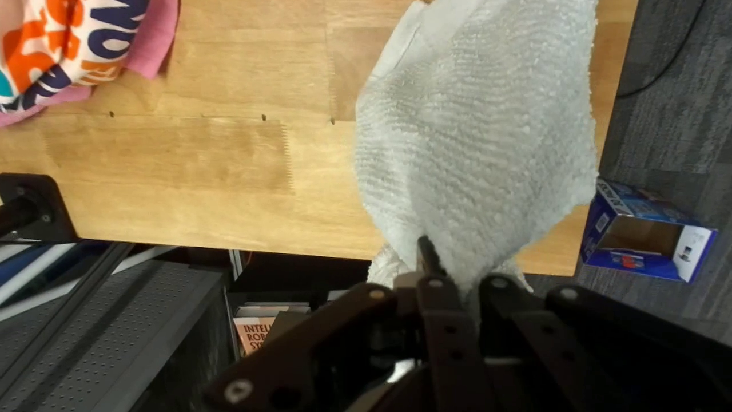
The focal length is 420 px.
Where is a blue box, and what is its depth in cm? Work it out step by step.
Position in the image: (644, 239)
Edge pixels: (639, 273), (659, 197)
Apparent span = sqrt((659 - 639)**2 + (273 - 197)**2) = 79 px
Actual span ~ 29.2 cm
Depth = focal length * actual span / apparent span = 420 * 29.2 / 79 = 155.2 cm
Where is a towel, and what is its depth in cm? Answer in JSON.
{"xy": [476, 153], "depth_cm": 14.8}
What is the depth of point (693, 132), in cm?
133.6
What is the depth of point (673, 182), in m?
1.427
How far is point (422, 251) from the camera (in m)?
0.150
